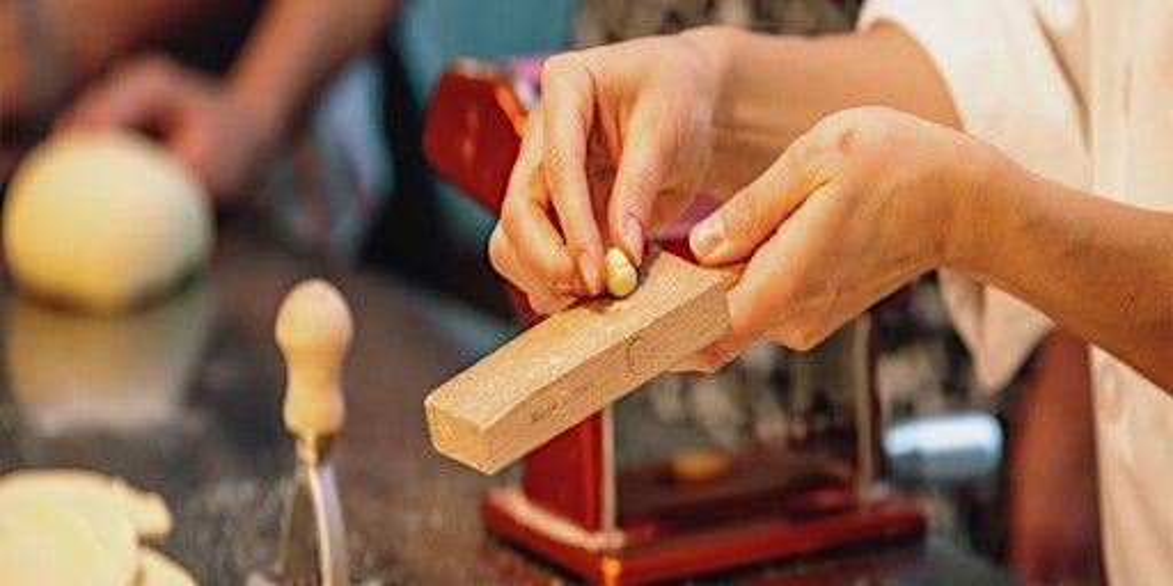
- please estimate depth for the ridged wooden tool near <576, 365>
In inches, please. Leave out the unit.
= 44.6
